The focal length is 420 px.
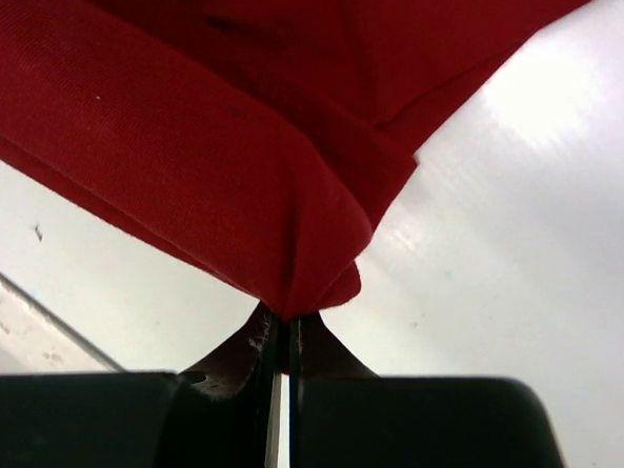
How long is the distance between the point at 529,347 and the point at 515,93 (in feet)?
0.533

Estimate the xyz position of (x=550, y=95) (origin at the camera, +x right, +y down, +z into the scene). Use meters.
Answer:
(0.114, -0.067, 0.201)

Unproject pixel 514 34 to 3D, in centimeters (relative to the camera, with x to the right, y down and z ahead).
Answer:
(9.1, -9.0, 18.9)

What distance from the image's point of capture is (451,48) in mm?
193

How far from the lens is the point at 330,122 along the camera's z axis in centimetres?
21.0

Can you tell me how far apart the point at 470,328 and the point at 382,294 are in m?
0.062

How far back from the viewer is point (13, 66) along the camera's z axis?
0.144 m

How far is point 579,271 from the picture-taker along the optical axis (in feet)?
0.781

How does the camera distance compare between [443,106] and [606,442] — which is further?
[606,442]

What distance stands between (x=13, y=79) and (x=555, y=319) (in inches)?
11.76

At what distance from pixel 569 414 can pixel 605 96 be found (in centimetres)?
21.6

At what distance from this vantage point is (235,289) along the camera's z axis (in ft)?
0.990

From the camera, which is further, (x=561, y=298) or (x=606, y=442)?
(x=606, y=442)

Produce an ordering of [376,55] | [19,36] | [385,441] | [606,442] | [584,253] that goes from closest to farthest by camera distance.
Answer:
[385,441] → [19,36] → [376,55] → [584,253] → [606,442]

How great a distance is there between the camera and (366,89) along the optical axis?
0.676 ft

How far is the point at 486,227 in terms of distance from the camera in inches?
9.39

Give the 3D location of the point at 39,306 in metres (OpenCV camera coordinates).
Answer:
(-0.245, 0.065, 0.364)

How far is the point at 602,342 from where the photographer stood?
25.6 centimetres

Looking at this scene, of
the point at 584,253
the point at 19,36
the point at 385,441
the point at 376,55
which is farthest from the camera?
the point at 584,253

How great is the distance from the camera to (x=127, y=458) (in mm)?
29

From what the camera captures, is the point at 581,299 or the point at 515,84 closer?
the point at 515,84

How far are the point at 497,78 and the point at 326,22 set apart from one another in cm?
8.6

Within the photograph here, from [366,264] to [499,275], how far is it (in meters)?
0.080
